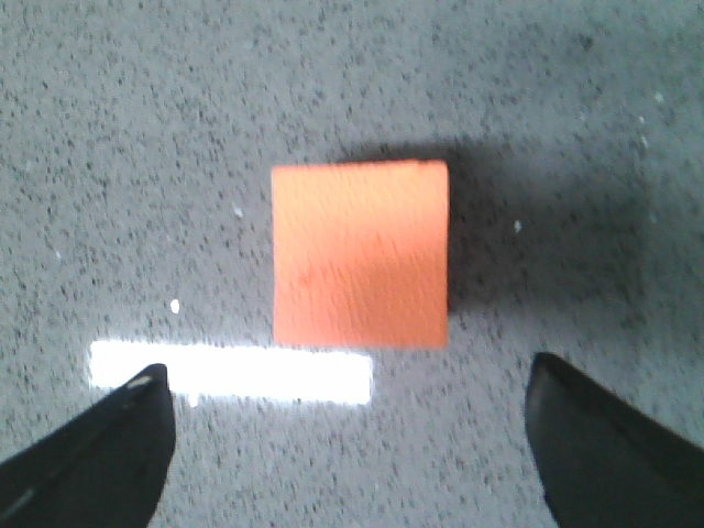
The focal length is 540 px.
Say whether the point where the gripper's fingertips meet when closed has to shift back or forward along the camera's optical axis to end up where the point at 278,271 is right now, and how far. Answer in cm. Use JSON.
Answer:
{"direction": "forward", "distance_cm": 6.9}

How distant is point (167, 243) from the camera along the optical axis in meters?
0.256

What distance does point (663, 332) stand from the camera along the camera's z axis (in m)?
0.229

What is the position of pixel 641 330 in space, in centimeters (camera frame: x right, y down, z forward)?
(12.3, 3.3, 23.0)

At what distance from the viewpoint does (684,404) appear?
22.8cm

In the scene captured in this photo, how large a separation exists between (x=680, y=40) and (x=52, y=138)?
0.285m

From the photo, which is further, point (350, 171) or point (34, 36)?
point (34, 36)

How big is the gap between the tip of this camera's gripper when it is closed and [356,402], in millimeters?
134

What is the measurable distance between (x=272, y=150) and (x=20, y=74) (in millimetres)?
131

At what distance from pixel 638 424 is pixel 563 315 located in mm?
157

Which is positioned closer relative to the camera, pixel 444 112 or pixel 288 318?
pixel 288 318

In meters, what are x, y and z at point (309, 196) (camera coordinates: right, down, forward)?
(-0.013, -0.019, 0.185)

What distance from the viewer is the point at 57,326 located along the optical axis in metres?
0.263

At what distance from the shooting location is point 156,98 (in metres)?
0.256

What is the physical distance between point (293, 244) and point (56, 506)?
0.395 feet

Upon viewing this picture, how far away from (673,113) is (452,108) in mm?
91

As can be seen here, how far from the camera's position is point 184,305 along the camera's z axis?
255mm

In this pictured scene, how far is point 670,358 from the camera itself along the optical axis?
0.750 ft

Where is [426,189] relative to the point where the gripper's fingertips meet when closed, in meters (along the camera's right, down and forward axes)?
(0.023, -0.052, 0.063)

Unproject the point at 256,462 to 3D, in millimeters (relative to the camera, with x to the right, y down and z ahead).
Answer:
(-42, 97, 251)

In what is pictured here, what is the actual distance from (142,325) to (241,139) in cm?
9.9

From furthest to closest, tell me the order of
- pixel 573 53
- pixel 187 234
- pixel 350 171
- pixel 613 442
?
pixel 187 234
pixel 573 53
pixel 350 171
pixel 613 442

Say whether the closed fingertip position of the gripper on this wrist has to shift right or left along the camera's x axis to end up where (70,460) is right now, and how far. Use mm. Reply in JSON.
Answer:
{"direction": "left", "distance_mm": 42}

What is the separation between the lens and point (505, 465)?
0.777 feet

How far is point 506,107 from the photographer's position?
0.237 metres

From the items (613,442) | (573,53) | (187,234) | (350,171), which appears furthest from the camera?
(187,234)
